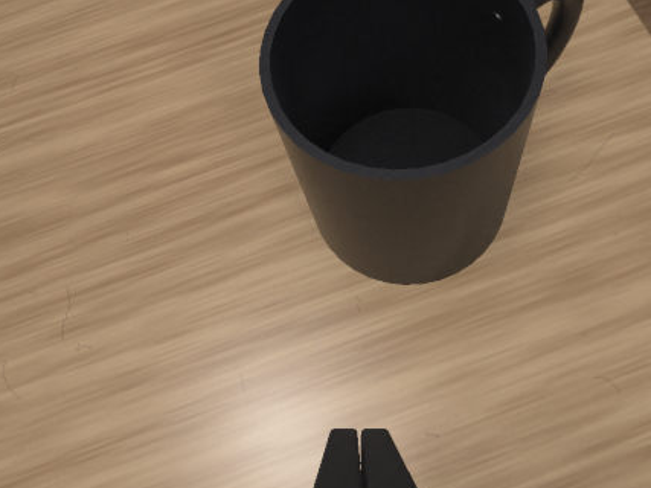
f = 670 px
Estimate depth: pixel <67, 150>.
0.296 m.

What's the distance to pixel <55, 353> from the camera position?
0.265 m.

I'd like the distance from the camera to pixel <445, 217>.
0.193 m.

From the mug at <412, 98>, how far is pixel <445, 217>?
0.091 m.

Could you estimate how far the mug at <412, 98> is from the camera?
0.268 m.

